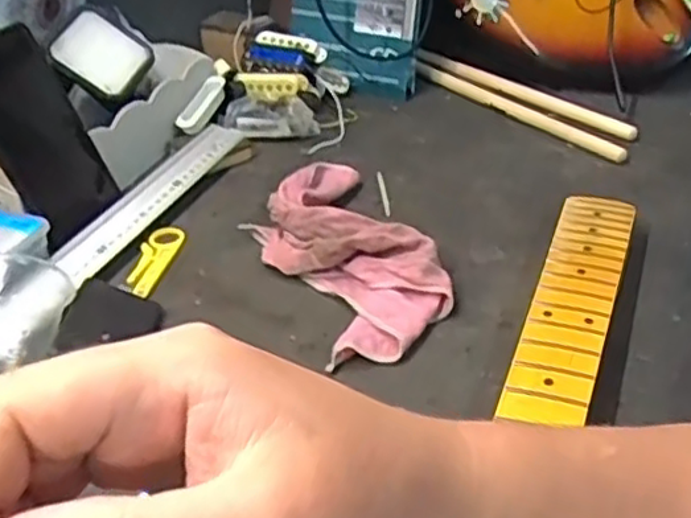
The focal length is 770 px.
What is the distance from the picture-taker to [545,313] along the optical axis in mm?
480

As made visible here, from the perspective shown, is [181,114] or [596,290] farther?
[181,114]

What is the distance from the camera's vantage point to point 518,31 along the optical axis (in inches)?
32.88

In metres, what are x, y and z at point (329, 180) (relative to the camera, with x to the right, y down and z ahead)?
(-0.011, -0.066, 0.653)

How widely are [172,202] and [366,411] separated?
1.506 ft

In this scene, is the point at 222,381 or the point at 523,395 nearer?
the point at 222,381

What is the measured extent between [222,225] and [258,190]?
7.0 centimetres

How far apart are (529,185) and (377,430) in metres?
0.48

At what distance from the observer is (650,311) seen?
506mm

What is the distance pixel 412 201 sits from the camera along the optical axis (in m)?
0.67

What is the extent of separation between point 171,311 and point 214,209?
0.12m

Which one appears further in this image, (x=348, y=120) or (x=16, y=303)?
(x=348, y=120)

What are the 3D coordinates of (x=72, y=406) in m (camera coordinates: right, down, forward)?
(-0.067, 0.037, 0.206)

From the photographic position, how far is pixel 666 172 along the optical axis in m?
0.67

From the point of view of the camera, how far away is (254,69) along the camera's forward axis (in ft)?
2.63

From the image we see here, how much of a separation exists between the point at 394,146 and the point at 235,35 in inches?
9.59

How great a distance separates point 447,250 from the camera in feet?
1.96

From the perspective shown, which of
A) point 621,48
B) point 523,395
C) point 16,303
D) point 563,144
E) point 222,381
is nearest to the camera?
point 222,381

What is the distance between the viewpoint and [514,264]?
1.875ft

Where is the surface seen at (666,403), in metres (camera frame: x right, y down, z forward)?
(0.205, 0.093, 0.465)

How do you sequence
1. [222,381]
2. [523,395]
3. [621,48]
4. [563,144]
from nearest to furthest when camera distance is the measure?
[222,381] < [523,395] < [563,144] < [621,48]

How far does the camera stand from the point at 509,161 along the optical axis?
28.23 inches

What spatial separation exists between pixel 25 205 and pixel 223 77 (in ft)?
0.87
